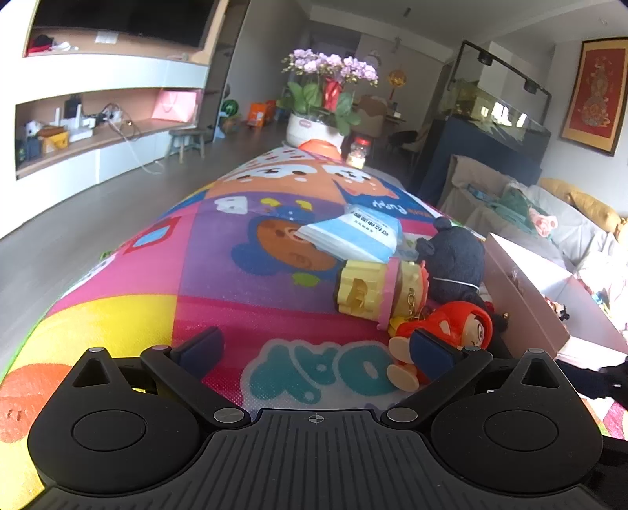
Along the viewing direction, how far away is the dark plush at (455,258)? 254 millimetres
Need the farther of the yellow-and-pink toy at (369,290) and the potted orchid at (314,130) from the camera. the potted orchid
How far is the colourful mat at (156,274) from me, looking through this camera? 187 millimetres
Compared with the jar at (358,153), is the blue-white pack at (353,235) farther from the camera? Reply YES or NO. NO
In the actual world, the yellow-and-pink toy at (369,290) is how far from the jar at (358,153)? 1151 millimetres
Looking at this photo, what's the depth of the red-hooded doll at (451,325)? 181 millimetres
